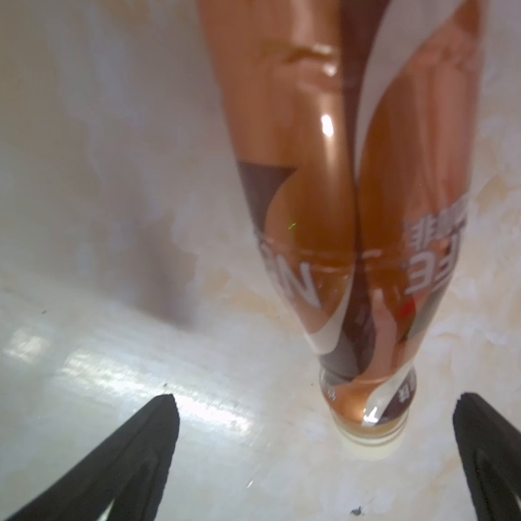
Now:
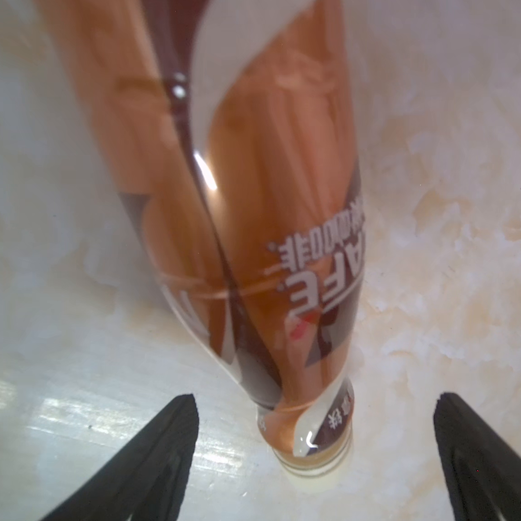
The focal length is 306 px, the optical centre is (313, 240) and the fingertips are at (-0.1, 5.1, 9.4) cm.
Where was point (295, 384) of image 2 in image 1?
[383, 358]
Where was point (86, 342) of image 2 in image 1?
[166, 306]
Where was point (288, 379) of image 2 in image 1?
[379, 353]
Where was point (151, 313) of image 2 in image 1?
[226, 283]
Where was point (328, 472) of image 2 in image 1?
[386, 443]
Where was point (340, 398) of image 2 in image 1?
[409, 375]
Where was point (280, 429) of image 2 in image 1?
[345, 399]
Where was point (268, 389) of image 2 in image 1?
[357, 361]
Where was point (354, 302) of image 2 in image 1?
[448, 283]
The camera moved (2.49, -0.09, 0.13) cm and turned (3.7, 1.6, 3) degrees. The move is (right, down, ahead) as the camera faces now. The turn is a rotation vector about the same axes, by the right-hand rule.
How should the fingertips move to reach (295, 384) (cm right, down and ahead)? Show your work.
Same point in image 1: (383, 358)
Lens distortion: small
Corrected for the turn = (383, 358) rotated by (-3.7, -1.6, -3) degrees = (383, 377)
Shift in x = 383 - 295 = 88 px
Pixels from centre = 383 - 313 = 70 px
Depth = (focal length * move right - pixels from centre * move ahead) / shift = (306 * 2.49 - 70 * 0.13) / 88 = (761.94 - 9.1) / 88 = 752.84 / 88 = 8.6 cm
Right of the camera: about -0.5 cm
Down from the camera: about 3.8 cm
From the fingertips = (right, down, depth) - fingertips = (-0.5, 3.8, 8.6) - (-0.1, 5.1, 9.4) = (-0.4, -1.3, -0.8) cm
Between the fingers? maybe
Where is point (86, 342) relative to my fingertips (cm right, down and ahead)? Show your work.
Same point in image 1: (166, 306)
Lens distortion: small
Corrected for the turn = (166, 306) rotated by (-3.7, -1.6, -3) degrees = (157, 336)
Shift in x = 157 - 86 = 71 px
Pixels from centre = 157 - 313 = -156 px
Depth = (focal length * move right - pixels from centre * move ahead) / shift = (306 * 2.49 - (-156) * 0.13) / 71 = (761.94 - (-20.28)) / 71 = 782.22 / 71 = 11.0 cm
Right of the camera: about -8.2 cm
Down from the camera: about 3.4 cm
From the fingertips = (right, down, depth) - fingertips = (-8.2, 3.4, 11.0) - (-0.1, 5.1, 9.4) = (-8.1, -1.7, 1.6) cm
Between the fingers? no
